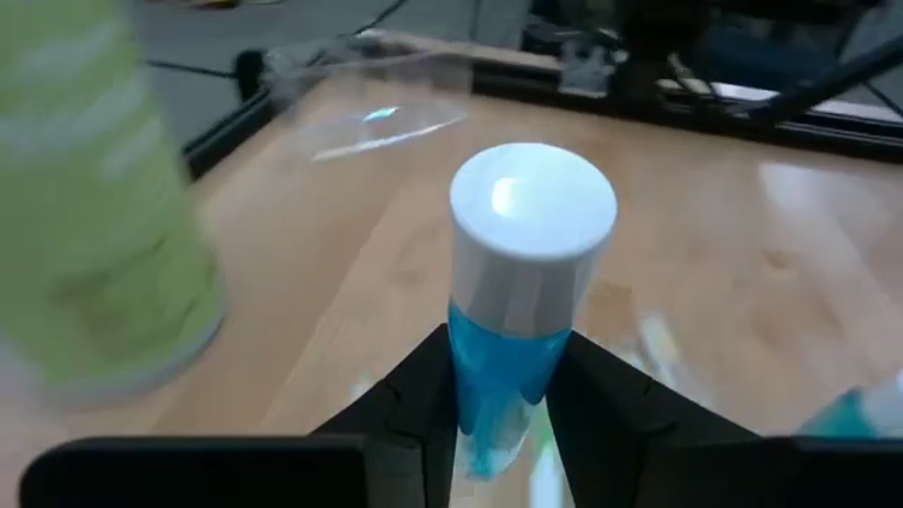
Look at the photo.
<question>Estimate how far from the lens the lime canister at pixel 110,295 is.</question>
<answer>About 7.6 in</answer>
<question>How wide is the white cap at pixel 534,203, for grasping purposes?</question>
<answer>About 0.7 in</answer>
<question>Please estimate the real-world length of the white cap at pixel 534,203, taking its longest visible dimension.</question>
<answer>About 1.0 in</answer>
